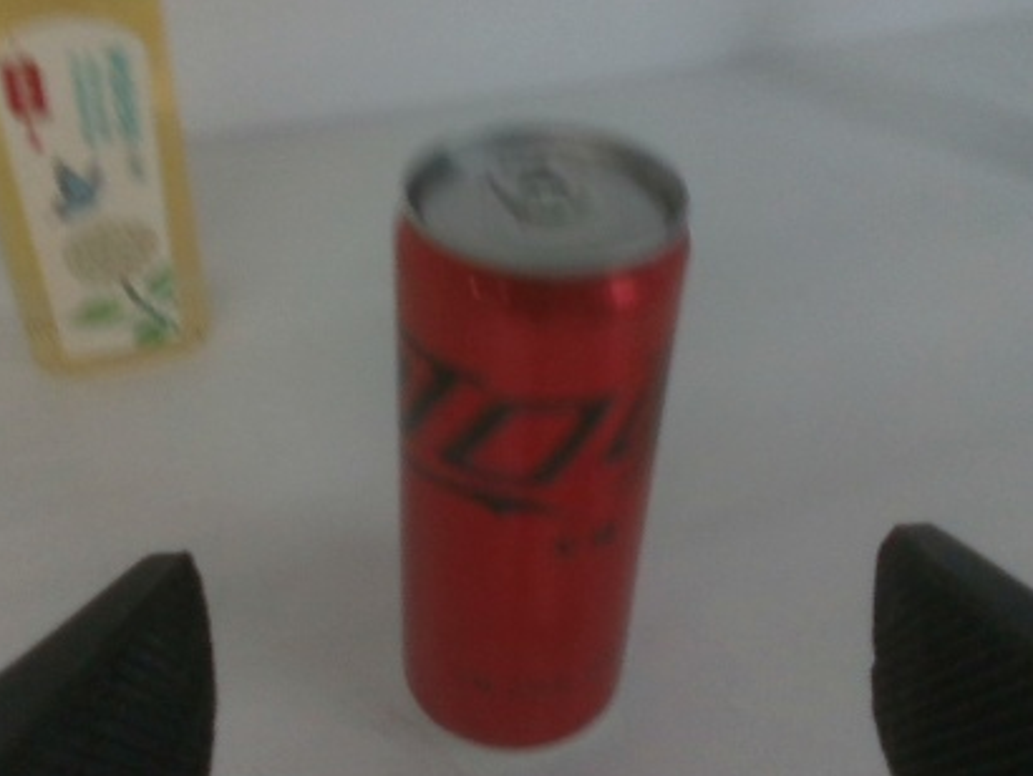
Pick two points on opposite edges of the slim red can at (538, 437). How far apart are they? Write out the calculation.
Physical size ~ 5.1 cm
Endpoints: (401, 437), (656, 437)
Size in the image = 656 - 401 = 255 px
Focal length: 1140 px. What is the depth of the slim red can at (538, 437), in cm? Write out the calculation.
Distance = focal length * physical size / size in the image = 1140 * 5.1 / 255 = 22.8 cm
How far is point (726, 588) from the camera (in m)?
0.329
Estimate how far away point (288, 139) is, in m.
0.560
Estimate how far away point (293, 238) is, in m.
0.488
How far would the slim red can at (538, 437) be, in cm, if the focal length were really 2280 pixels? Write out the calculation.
Distance = focal length * physical size / size in the image = 2280 * 5.1 / 255 = 45.6 cm
